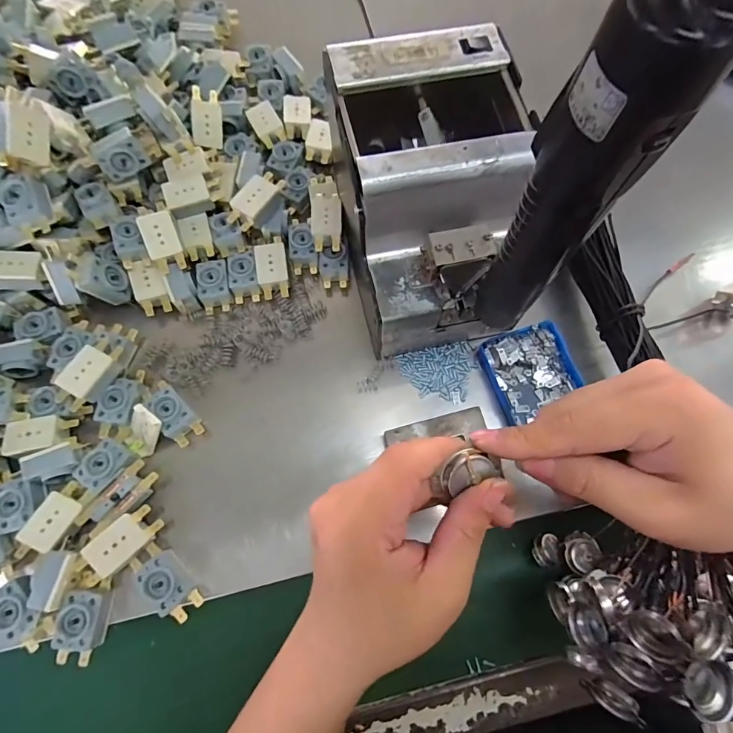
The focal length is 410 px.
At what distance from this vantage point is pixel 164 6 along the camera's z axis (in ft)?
1.585

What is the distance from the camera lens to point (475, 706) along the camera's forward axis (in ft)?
0.969

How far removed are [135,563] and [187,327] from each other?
0.196m

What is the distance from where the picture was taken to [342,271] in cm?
38.5

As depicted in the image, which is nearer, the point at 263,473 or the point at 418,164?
the point at 418,164

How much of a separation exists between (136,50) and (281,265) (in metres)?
0.268

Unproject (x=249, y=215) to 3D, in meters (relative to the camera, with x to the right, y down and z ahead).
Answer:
(-0.100, -0.129, 0.371)

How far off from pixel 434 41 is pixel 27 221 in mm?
338

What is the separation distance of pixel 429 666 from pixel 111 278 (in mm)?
409

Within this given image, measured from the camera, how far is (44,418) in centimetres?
34.4

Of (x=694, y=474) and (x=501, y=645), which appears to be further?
(x=501, y=645)

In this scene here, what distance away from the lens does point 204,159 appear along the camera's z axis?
1.314 ft

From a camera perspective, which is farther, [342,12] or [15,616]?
[342,12]

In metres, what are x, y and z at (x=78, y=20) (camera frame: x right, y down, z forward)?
(-0.285, -0.343, 0.448)

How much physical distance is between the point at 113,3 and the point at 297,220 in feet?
1.003

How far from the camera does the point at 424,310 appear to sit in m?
0.297

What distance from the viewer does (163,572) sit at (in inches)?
11.58

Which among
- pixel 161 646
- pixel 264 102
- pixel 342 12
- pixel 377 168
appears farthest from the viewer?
pixel 342 12

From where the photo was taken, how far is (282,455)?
14.24 inches

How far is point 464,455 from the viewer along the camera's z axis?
0.594 ft

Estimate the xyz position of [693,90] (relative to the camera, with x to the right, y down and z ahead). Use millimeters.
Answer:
(92, -77, 116)

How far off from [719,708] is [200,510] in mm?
337

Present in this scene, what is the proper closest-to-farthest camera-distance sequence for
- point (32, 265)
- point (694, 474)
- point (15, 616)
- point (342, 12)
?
point (694, 474), point (15, 616), point (32, 265), point (342, 12)
